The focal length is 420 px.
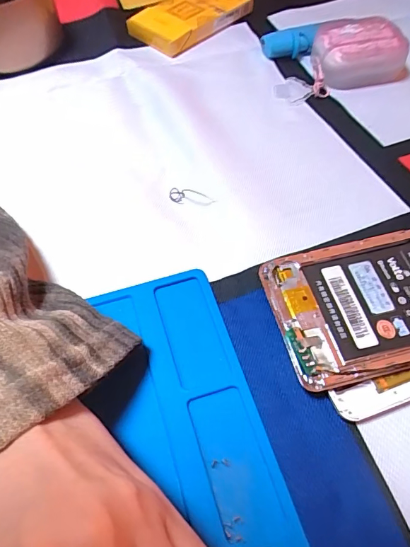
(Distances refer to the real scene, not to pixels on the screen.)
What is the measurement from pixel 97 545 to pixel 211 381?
3.95 inches

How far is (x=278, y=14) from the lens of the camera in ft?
1.270

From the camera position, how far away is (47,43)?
0.397m

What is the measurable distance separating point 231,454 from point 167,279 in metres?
0.096

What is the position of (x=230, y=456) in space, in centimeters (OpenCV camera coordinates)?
(1.1, 7.9, 18.0)

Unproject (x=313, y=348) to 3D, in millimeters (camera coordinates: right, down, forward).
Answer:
(51, 35, 196)

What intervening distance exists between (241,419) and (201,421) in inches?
0.71

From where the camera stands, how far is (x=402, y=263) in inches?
8.74

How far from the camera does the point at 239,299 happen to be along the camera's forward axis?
0.223 meters

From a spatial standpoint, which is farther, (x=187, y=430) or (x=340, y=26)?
(x=340, y=26)

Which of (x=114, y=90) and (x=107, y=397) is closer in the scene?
(x=107, y=397)

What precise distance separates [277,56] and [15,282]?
0.280 m

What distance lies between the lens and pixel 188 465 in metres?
0.181

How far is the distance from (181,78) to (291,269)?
0.637 feet

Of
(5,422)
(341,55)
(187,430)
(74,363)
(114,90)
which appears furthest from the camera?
(114,90)

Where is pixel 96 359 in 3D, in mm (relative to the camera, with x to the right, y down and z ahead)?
(-45, 36, 174)

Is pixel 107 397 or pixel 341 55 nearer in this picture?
pixel 107 397

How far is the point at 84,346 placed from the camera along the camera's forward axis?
17.5cm

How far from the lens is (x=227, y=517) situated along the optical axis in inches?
6.62

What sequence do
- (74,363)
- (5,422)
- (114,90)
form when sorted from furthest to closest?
(114,90) → (74,363) → (5,422)

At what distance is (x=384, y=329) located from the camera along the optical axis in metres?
0.203

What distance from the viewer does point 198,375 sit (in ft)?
0.658

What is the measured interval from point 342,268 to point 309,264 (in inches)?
0.70
